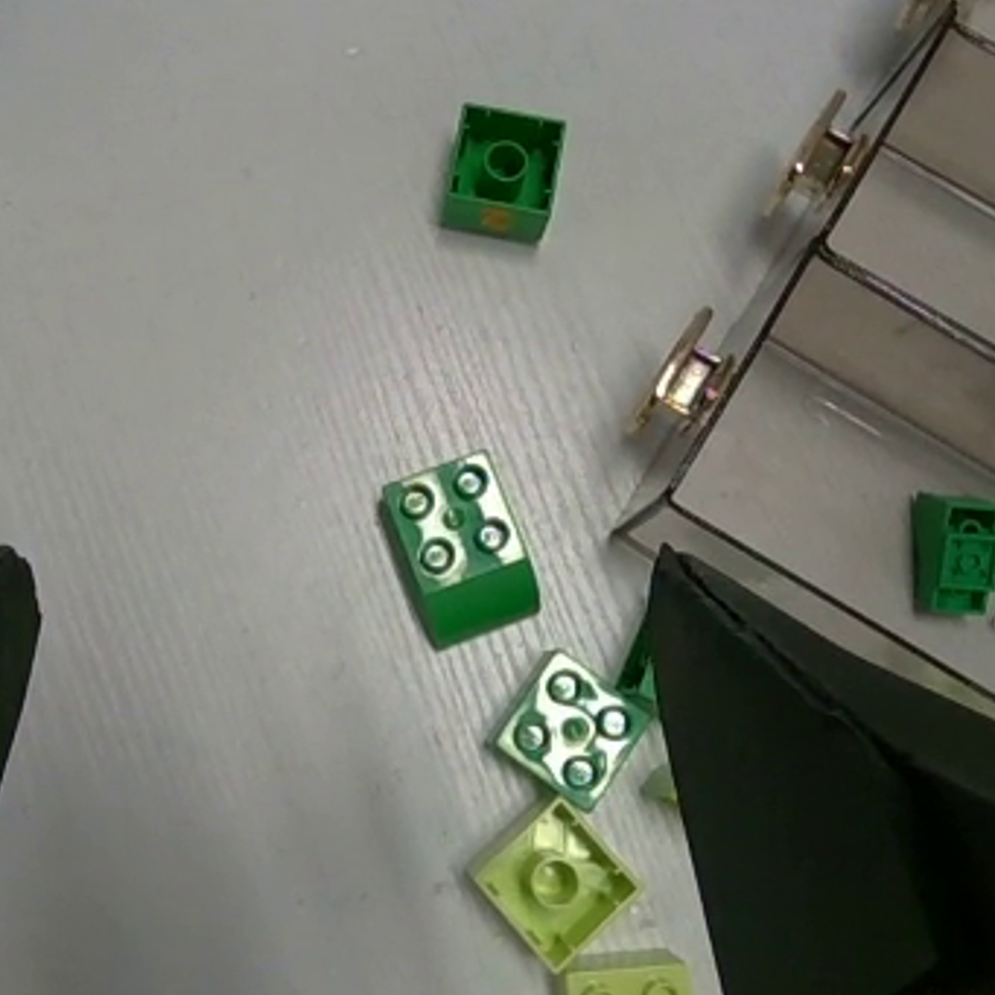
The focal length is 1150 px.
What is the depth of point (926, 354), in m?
0.304
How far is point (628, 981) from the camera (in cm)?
29.1
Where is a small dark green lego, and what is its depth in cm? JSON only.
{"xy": [955, 529], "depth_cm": 32.2}
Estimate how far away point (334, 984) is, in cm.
30.6
